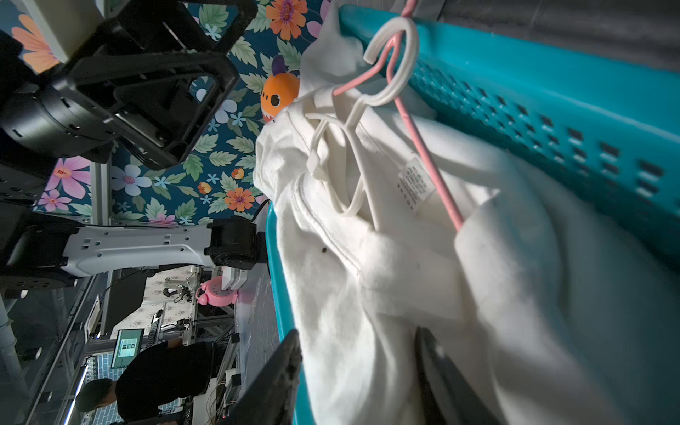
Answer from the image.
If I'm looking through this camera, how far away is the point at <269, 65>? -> I'd say 0.601 meters.
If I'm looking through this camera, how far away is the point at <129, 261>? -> I'd say 0.399 meters.
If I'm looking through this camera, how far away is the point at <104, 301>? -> I'd say 0.798 meters.
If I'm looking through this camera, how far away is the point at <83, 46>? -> I'd say 0.153 meters.
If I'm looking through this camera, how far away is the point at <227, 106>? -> I'd say 0.620 meters.
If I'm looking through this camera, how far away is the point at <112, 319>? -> I'd say 0.841 meters.
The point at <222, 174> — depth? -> Maybe 0.715 meters.
